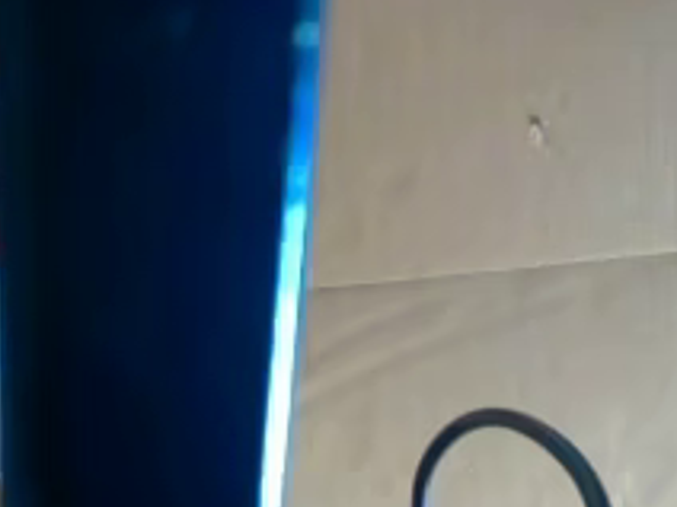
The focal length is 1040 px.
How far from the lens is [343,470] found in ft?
2.955

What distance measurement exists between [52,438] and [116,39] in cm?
1.8

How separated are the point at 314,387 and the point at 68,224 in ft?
2.799

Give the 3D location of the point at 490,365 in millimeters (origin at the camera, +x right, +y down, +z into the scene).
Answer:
(118, 92, 884)

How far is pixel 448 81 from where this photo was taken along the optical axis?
2.781ft

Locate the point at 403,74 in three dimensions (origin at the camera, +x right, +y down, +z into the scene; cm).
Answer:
(4.6, -13.8, 84.8)

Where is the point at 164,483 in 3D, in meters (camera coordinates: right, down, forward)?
(-0.008, 0.011, 0.048)

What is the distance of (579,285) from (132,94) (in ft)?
2.793

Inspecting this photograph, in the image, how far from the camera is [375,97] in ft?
2.791

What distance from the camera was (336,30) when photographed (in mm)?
843

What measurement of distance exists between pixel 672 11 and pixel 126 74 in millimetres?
847

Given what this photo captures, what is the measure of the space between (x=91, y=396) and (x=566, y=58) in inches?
32.68

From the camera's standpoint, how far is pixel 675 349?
2.887 feet

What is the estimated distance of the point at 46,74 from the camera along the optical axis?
0.043m

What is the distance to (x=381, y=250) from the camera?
87.0 cm

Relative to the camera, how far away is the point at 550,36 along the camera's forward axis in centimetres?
84.2

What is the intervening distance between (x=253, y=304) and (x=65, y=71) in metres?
0.013

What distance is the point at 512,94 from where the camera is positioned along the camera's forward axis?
849 mm
